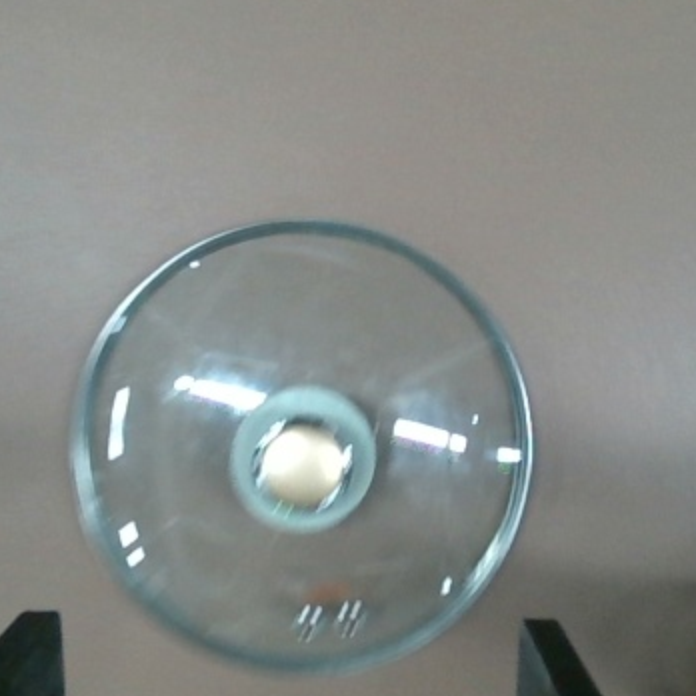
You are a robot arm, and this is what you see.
Find: distance between gripper tips and the lid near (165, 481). (Unit: cm) Number only.

25.3

